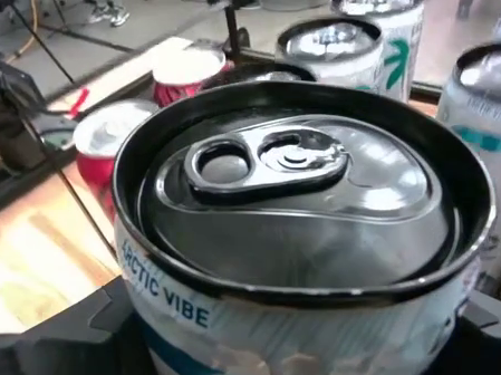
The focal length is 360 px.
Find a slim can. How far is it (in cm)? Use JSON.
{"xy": [103, 132], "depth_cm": 21.7}
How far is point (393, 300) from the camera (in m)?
0.05
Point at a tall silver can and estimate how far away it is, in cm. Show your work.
Location: (304, 228)
Edge pixels: (117, 241), (482, 241)
Size in pixels = 482 − 117 = 365 px
Physical size ≈ 6.0 cm
Distance from the camera = focal length × physical size / size in pixels = 360 × 6.0 / 365 = 5.9 cm
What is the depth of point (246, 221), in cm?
6.4
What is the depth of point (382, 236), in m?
0.06
